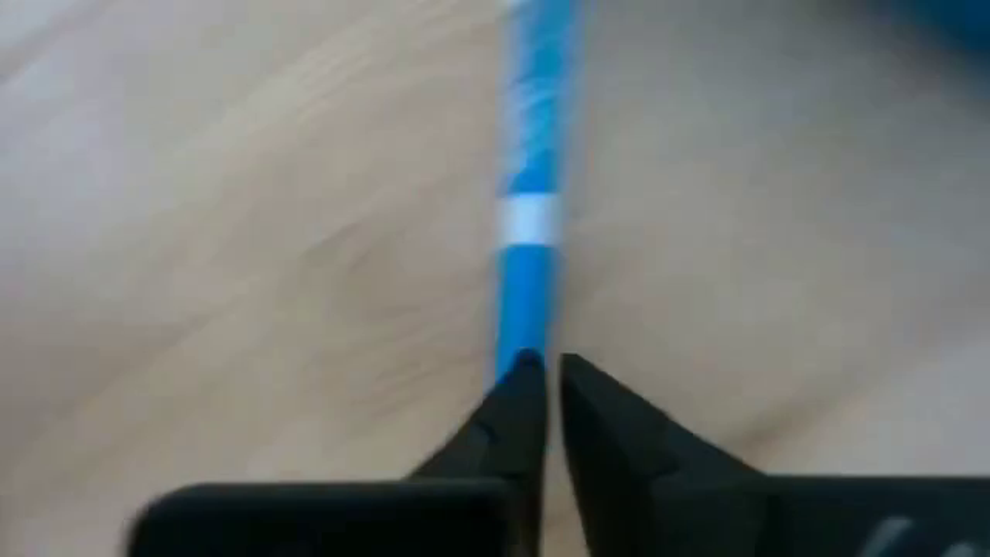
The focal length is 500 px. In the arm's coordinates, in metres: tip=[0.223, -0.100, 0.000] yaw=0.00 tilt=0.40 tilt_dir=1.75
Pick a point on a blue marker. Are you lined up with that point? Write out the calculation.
Blue marker: pixel (526, 263)
Where the gripper would land: (544, 361)
Offset right in the image ≈ -0.004 m
Offset up in the image ≈ 0.024 m
Image right, in the arm's axes = (cos(yaw), sin(yaw)) = (cos(0.00), sin(0.00)) = (1.000, 0.000)
Image up, in the arm's axes = (-sin(yaw), cos(yaw)) = (0.000, 1.000)
Move = offset right × image right + offset up × image up = -0.004 × (1.000, 0.000) + 0.024 × (0.000, 1.000) = (-0.004, 0.024) m
Goal = tip + move = (0.223, -0.100) + (-0.004, 0.024) = (0.219, -0.076) m
Length of the move = √((-0.004)² + 0.024²) = 0.024 m
Lined up (within 0.02 m)? 0.024 ≥ 0.02, so no
